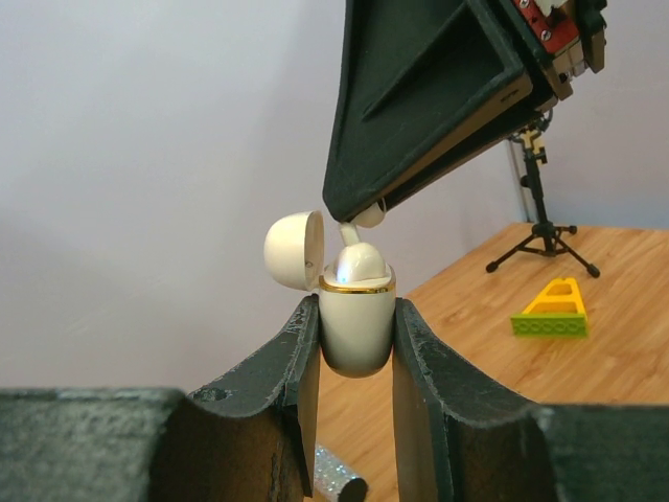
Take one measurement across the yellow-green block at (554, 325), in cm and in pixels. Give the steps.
True size: about 9.5 cm
Edges: (512, 325), (586, 325)
Size in pixels = 586 - 512 = 74 px
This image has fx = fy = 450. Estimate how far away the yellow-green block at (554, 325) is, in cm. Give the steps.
Depth = focal length * true size / size in pixels = 450 * 9.5 / 74 = 57.8 cm
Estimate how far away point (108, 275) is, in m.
0.600
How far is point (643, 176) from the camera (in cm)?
80.5
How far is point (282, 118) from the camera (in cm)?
71.0
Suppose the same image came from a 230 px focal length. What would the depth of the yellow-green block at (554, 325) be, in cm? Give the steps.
Depth = focal length * true size / size in pixels = 230 * 9.5 / 74 = 29.5 cm
